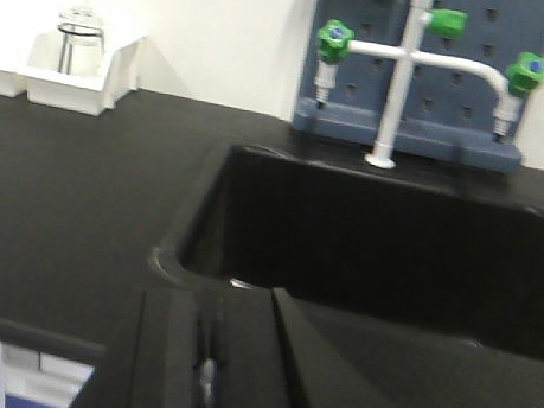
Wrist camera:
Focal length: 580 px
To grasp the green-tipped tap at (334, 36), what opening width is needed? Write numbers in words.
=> Five centimetres
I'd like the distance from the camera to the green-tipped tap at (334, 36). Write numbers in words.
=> Seventy-six centimetres
